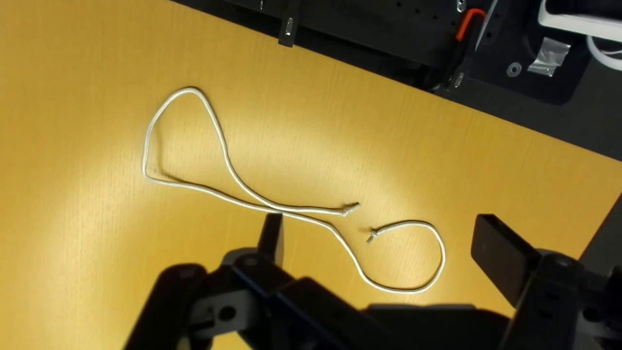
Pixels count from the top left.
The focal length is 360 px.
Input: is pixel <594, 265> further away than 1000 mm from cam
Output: Nope.
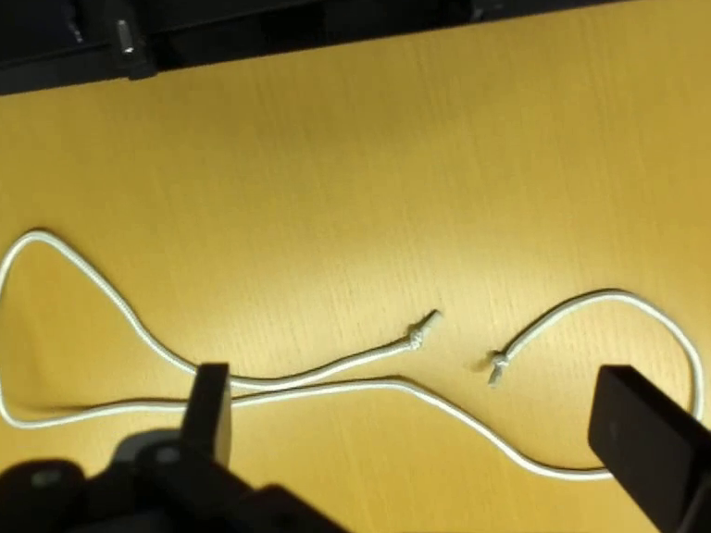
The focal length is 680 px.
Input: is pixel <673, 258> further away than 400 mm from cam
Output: Yep.
